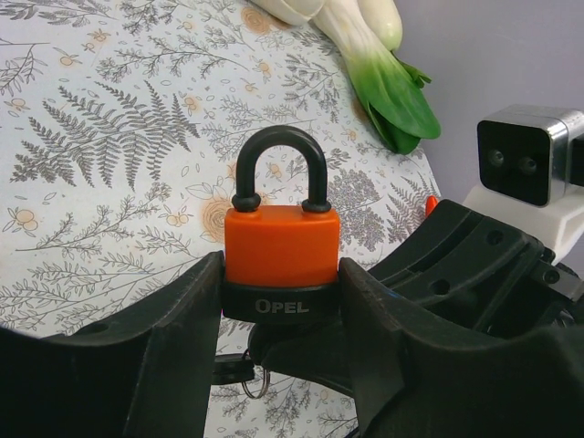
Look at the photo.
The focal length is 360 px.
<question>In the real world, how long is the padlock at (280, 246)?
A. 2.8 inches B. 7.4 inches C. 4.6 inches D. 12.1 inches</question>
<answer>A</answer>
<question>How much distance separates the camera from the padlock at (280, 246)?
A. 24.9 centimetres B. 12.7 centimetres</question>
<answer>B</answer>
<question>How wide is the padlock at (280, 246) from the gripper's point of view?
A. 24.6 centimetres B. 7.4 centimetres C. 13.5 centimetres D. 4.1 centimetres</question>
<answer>D</answer>
